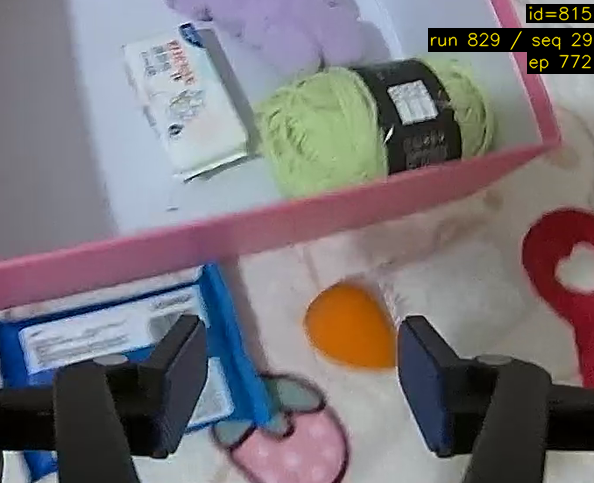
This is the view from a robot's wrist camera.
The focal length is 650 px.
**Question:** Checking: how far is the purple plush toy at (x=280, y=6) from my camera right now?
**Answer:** 13.4 in

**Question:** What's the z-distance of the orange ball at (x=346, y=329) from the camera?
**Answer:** 13.7 in

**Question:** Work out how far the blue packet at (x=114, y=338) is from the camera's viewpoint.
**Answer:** 12.2 in

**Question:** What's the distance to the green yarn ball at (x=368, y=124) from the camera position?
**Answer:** 12.2 in

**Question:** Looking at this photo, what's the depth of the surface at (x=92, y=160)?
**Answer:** 13.4 in

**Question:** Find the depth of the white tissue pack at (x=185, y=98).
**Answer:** 13.4 in

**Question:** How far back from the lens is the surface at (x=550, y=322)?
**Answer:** 15.4 in

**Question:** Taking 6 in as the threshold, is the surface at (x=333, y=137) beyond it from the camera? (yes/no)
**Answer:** Yes

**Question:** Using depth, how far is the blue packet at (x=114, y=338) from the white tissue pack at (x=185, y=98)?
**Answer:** 5.2 in

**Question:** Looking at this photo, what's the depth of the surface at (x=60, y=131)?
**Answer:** 13.3 in

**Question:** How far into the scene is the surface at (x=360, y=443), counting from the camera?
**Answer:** 13.6 in

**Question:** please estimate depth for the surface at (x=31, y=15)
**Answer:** 13.7 in

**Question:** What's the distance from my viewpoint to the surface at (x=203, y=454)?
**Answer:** 12.8 in

